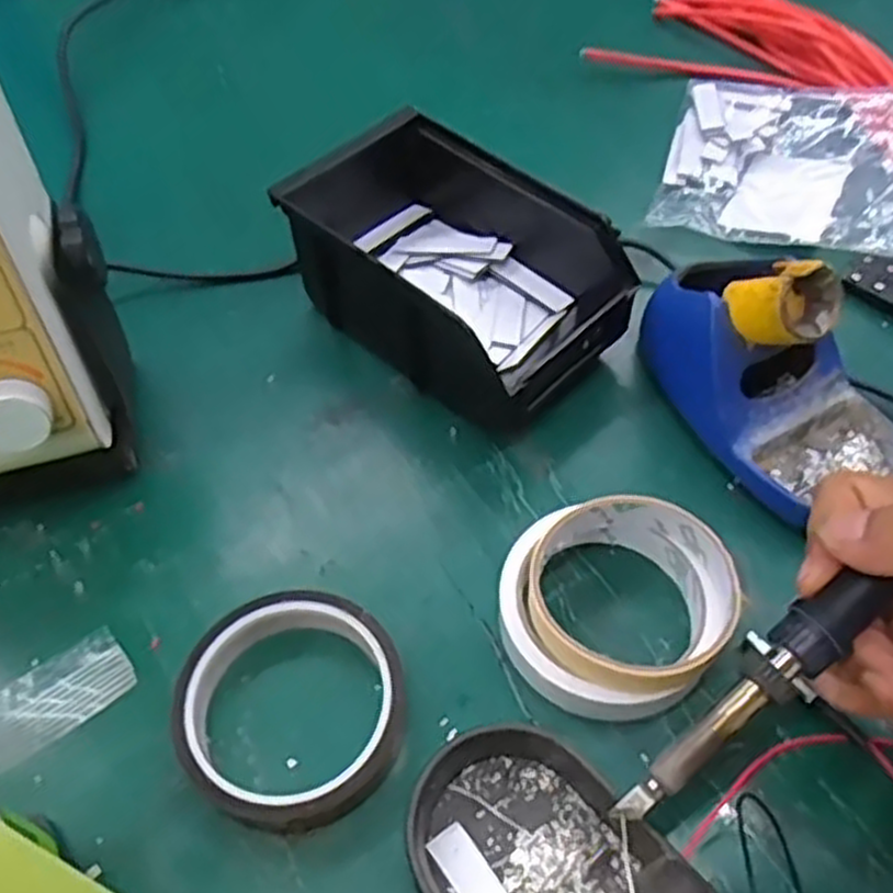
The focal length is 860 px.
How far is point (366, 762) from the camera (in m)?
0.341
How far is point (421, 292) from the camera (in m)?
0.432
